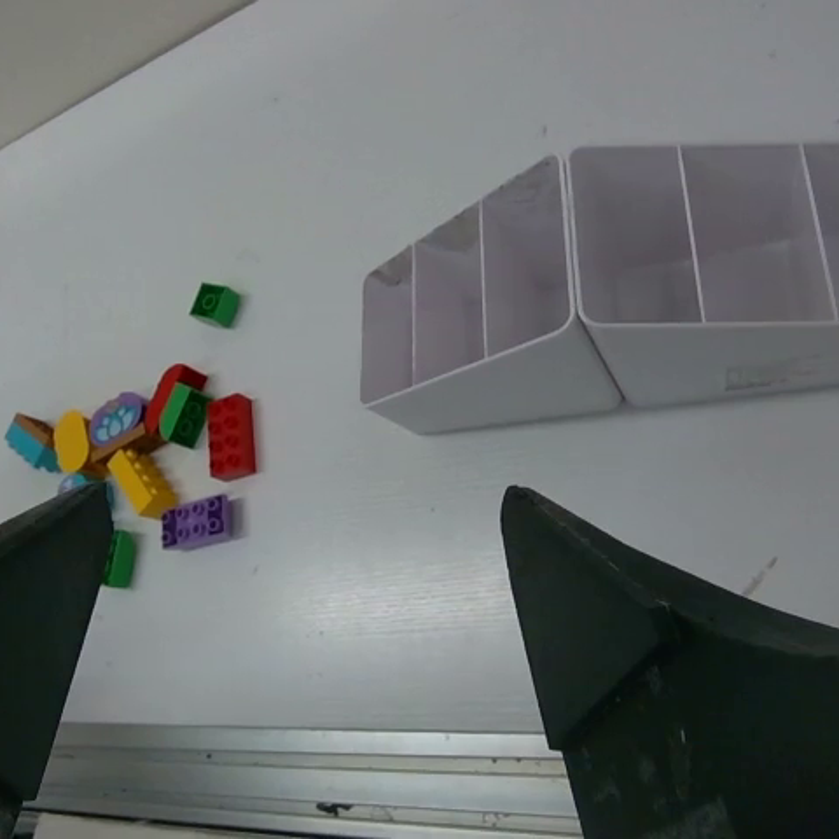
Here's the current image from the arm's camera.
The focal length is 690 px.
Compared with the yellow brick at pixel (x=137, y=476), the jaws are further to the right in the image.
Keeping the gripper fixed, to line up with it the purple brick at pixel (x=200, y=523) would have to be pushed in this view to the right.
To line up with the gripper, the green brick at pixel (x=184, y=415) must be moved to the right in this image.
